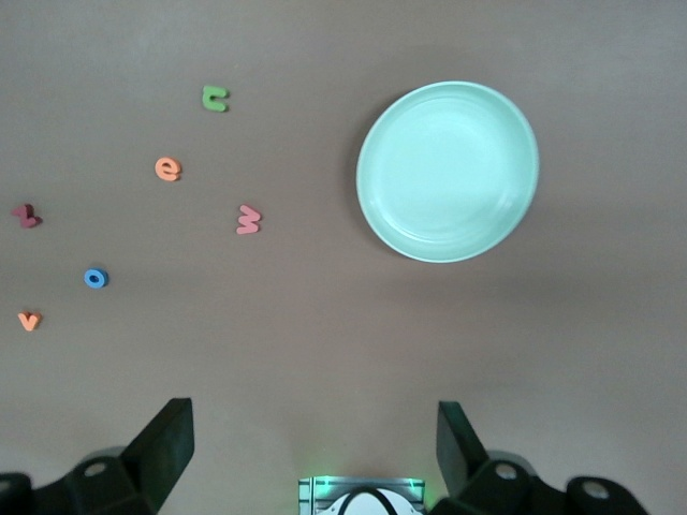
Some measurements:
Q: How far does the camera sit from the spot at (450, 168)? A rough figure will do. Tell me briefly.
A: Close to 471mm.
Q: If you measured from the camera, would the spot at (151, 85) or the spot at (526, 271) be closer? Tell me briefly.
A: The closer one is the spot at (151, 85).
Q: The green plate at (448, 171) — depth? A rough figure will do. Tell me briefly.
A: 472mm from the camera.
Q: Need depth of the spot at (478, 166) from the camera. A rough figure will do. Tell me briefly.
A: It's 470mm away.
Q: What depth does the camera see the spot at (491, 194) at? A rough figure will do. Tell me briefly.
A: Around 480mm.
